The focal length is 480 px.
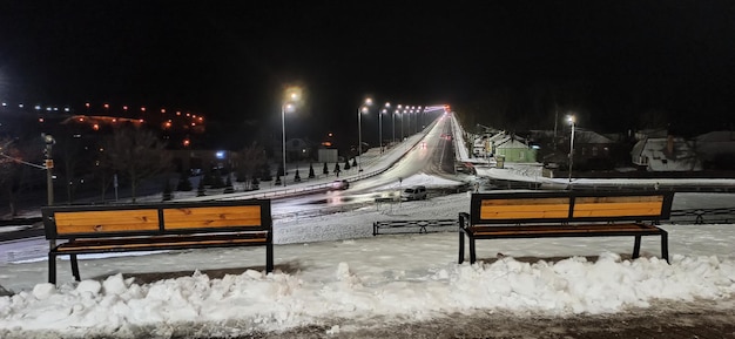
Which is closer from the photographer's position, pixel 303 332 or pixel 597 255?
pixel 303 332

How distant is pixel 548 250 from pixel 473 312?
3.94 metres

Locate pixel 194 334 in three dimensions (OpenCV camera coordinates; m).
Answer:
(-1.87, 1.79, 5.20)

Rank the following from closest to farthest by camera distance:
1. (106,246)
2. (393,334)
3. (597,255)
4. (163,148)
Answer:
(393,334), (106,246), (597,255), (163,148)

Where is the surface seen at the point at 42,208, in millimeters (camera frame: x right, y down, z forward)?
(-4189, 500, 6203)

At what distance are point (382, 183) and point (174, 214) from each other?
138ft

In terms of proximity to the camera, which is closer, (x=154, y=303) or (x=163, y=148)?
(x=154, y=303)

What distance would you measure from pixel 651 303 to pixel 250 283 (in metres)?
5.05

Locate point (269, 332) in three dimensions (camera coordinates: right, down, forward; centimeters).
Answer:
(-107, 178, 523)

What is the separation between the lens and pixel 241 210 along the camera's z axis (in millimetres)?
7074

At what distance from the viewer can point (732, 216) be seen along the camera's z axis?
26.5 m

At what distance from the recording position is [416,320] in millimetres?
5500

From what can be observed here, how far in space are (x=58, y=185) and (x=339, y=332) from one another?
62.0 metres

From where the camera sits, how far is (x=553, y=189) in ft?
141

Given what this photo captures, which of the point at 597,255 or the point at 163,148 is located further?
the point at 163,148

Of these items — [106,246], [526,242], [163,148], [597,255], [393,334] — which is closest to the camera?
[393,334]

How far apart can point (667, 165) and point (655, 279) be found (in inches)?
2456

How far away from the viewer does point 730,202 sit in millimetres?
33938

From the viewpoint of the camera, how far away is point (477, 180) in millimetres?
50562

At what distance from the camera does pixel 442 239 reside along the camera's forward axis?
1044 centimetres

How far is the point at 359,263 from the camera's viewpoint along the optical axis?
26.2 feet

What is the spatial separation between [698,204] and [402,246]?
31.9 m

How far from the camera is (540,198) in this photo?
736 centimetres
